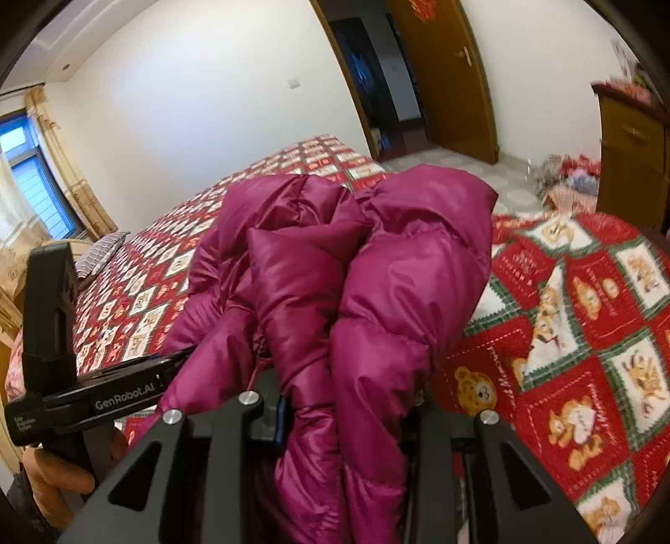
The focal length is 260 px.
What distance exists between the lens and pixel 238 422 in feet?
0.226

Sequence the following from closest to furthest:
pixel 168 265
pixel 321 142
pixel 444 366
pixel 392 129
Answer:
pixel 444 366 < pixel 168 265 < pixel 321 142 < pixel 392 129

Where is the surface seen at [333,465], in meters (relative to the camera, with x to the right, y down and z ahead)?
(0.002, 0.058, 0.069)

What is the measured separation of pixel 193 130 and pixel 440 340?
2412mm

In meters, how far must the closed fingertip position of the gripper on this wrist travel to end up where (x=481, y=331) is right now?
0.119

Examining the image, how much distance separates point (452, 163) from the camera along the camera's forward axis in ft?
6.091

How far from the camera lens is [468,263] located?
85 mm

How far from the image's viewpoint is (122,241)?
4.556 ft

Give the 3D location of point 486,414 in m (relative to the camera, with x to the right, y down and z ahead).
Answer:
(0.054, 0.043, 0.067)

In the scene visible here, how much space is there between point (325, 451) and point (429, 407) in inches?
1.51

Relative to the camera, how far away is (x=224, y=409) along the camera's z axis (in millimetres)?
74

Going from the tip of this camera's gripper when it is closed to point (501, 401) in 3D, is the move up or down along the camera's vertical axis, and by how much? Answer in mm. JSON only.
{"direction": "down", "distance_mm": 36}

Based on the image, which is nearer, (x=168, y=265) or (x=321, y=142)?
(x=168, y=265)

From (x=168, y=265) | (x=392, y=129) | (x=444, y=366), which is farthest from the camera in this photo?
(x=392, y=129)

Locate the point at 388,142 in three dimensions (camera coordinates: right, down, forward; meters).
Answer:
(0.737, -1.716, 2.668)

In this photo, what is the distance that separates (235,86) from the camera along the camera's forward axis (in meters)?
1.556

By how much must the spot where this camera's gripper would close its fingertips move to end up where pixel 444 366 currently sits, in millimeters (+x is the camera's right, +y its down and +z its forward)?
(80, 18, 29)

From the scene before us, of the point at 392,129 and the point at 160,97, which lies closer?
the point at 160,97

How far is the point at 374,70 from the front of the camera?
8.441 ft

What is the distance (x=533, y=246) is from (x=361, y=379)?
239 mm

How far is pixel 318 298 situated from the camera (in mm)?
98

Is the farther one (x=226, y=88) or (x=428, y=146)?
(x=428, y=146)

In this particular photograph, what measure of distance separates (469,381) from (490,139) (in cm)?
217.7

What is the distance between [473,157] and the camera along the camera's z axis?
1.821 meters

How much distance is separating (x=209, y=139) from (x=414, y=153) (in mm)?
1971

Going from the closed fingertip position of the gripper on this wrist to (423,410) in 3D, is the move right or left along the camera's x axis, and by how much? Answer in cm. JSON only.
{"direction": "right", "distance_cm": 3.2}

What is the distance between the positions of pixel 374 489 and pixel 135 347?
47.2cm
